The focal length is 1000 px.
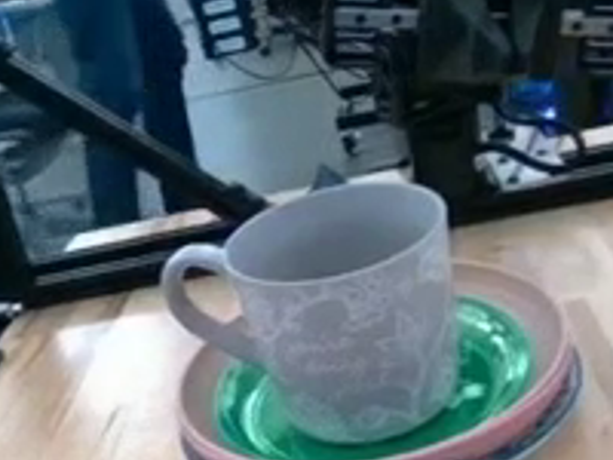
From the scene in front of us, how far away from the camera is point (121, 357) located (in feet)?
2.20

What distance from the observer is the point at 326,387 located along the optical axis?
438 mm

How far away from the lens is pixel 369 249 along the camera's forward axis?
1.616ft

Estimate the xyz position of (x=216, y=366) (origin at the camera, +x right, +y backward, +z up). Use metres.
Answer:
(-0.049, -0.530, -0.073)

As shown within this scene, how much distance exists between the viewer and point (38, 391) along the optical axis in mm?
651

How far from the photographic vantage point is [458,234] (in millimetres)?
745

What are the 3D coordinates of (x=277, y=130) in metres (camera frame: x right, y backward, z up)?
(-0.106, -3.607, 0.344)

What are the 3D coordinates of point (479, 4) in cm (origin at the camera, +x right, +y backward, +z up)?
(9.3, -55.7, 12.0)

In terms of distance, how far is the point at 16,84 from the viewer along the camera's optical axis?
29.52 inches

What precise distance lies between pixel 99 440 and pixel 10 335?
0.733 ft

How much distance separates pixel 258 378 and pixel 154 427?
3.09 inches

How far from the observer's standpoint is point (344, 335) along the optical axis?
16.66 inches

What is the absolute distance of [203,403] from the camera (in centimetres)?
50.6

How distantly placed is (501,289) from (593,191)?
23.6 centimetres

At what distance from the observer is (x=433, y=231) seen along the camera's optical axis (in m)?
0.43
